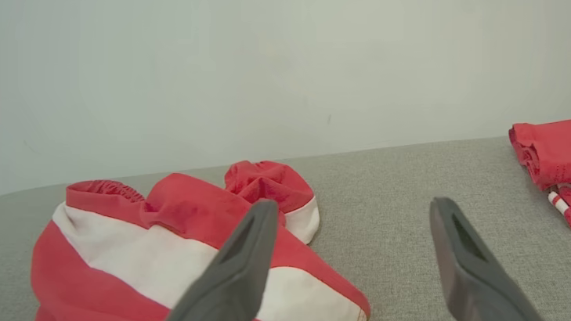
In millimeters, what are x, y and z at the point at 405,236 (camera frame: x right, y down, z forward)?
(92, 58, 283)

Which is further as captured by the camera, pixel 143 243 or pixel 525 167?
pixel 525 167

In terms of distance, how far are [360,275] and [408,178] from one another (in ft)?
0.486

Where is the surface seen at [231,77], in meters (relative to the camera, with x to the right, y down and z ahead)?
(-0.083, -0.135, 0.673)

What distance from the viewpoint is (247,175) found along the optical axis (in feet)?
1.066

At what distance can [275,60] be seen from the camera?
642mm

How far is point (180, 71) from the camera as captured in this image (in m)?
0.694

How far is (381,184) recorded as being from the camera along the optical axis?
371 mm

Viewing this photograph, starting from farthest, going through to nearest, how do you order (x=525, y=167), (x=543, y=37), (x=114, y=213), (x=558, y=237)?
(x=543, y=37) > (x=525, y=167) > (x=114, y=213) > (x=558, y=237)

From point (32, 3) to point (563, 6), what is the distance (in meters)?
0.821

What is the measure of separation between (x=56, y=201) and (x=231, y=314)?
54.9 cm

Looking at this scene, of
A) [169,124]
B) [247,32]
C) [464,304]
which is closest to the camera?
[464,304]

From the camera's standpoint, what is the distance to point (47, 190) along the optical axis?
0.632m

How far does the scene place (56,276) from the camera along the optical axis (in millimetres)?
255

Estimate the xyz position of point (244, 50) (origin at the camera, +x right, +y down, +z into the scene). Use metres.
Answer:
(-0.060, -0.172, 0.651)

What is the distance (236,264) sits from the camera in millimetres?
88

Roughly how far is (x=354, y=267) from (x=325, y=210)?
8.9cm

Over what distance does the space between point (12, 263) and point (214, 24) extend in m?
0.419

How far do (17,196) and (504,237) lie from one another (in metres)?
0.689

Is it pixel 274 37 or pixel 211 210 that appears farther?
pixel 274 37

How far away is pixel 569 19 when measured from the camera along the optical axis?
0.495 metres

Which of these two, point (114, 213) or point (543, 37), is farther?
point (543, 37)

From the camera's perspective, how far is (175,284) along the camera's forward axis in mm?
221
